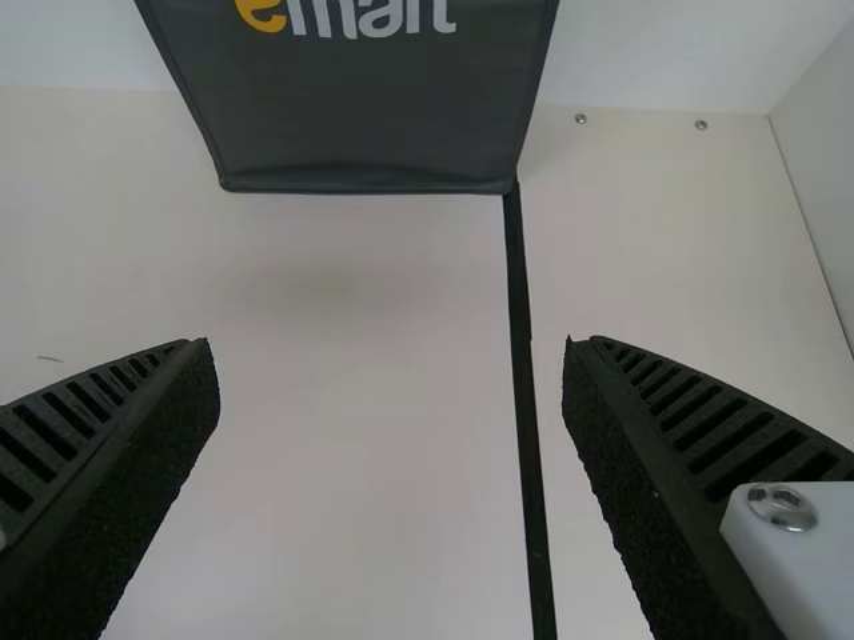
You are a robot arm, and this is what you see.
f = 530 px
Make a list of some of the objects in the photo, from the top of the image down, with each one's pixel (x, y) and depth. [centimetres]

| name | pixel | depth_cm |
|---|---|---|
| black shopping bag | [323, 96] | 41.4 |
| black strap | [533, 490] | 41.9 |

